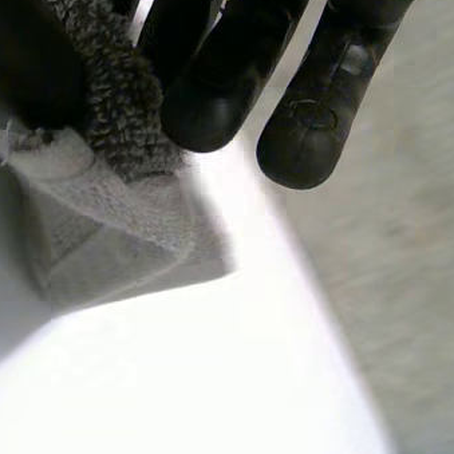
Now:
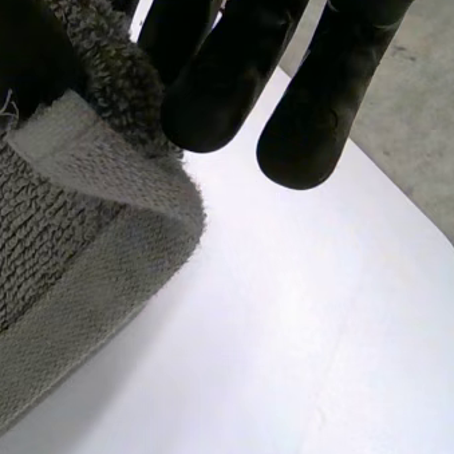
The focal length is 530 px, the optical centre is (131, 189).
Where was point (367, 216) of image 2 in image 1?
[325, 400]
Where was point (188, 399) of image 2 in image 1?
out of view
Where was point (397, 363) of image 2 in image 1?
out of view
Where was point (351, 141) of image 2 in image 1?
[320, 301]
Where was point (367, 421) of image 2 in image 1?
out of view
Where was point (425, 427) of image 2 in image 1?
out of view
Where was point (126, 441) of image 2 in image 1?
out of view
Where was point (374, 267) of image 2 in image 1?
out of view
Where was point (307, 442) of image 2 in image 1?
out of view
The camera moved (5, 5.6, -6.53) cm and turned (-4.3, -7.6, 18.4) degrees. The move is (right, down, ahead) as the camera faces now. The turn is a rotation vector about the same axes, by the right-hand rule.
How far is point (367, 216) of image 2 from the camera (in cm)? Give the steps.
Match in image 1: (325, 400)
Lens distortion: small
Without the rotation = (325, 400) rotated by (4.3, 7.6, -18.4) degrees = (457, 282)
Disparity in x = 457 − 367 = 90 px
Pixels from centre = 457 − 131 = 326 px
Depth = (focal length × move right − pixels from centre × move ahead) / disparity = (530 × 5 − 326 × (-6.53)) / 90 = (2650 − (-2128.78)) / 90 = 4778.78 / 90 = 53.1 cm
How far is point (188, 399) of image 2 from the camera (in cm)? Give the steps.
Match in image 1: out of view, so can't triangulate
Depth ≈ 27.4 cm
